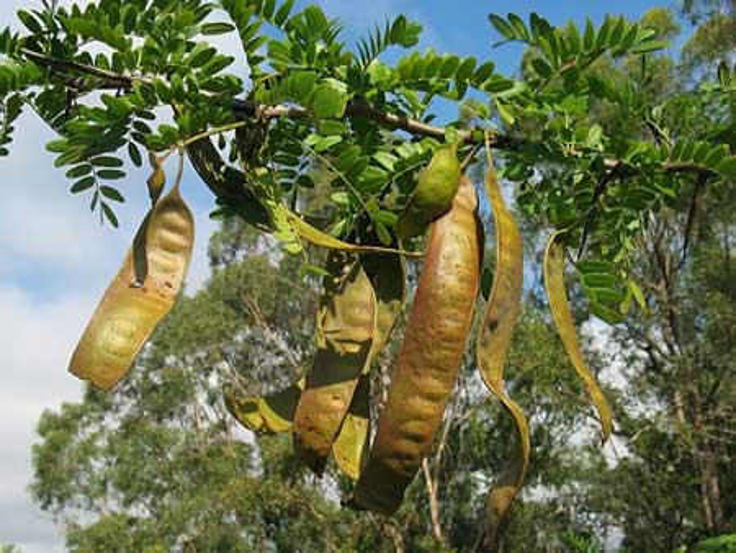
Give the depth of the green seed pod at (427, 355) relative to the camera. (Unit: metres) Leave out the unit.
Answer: 0.897
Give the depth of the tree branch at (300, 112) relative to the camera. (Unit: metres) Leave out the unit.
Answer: 1.067
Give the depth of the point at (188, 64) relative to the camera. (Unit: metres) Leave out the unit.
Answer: 1.053
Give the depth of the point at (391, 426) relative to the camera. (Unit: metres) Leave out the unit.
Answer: 0.897
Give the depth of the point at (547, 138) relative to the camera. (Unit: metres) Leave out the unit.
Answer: 1.117
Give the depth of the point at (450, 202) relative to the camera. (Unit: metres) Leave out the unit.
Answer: 0.961
